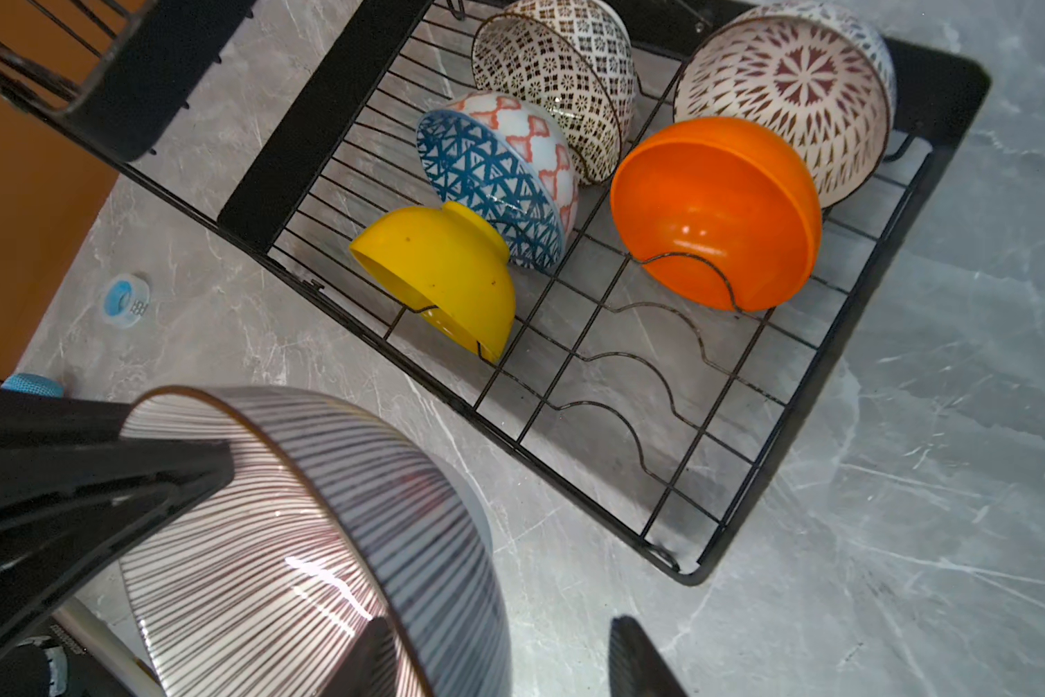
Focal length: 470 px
Which way should the camera turn, left or right, for the orange bowl near column 713, row 192 to leave the frame before whatever is at the centre of the current view does?
a) right
b) left
b)
If someone blew on the orange bowl near column 713, row 192 from the side facing away from the middle of the photo, which way would it drift in the image, left or right?
a) right
b) left
b)
